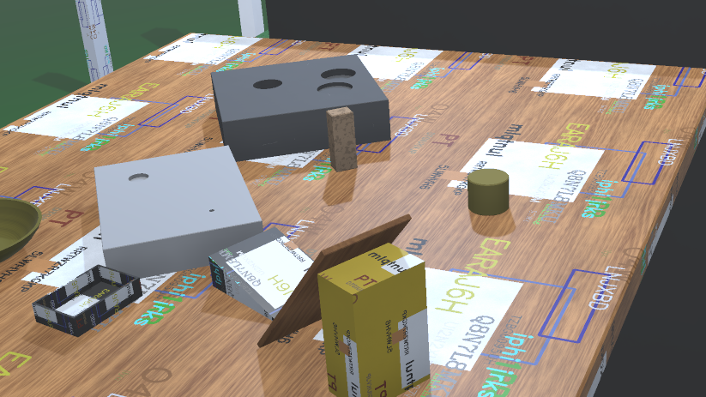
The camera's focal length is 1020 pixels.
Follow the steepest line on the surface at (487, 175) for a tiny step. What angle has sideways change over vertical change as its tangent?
90°.

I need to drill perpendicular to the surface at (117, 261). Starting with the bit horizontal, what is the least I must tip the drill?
0°.

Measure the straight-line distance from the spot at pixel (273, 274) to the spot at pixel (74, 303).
6 inches.

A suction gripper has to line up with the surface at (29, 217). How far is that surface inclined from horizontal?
51°.

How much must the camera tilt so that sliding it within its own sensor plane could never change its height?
65°.

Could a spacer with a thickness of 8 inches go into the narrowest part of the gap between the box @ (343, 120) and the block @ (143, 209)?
No.

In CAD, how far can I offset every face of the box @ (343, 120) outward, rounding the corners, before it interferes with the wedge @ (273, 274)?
6 inches.

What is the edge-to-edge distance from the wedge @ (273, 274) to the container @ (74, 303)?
2 inches.

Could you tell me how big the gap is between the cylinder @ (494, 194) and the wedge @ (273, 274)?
6 inches.

